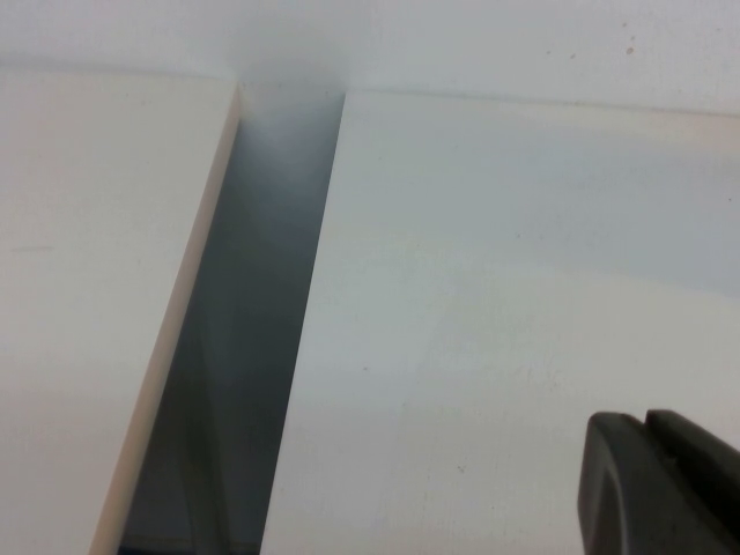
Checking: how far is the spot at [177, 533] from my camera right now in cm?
roughly 93.6 centimeters
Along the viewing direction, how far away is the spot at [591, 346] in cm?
roughly 36.7 centimeters
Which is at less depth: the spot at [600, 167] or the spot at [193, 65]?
the spot at [600, 167]
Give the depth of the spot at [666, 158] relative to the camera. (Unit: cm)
roughly 53.5 centimeters
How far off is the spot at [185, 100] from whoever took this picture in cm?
roughly 60.0 centimeters
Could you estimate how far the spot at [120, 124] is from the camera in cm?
roughly 56.0 centimeters
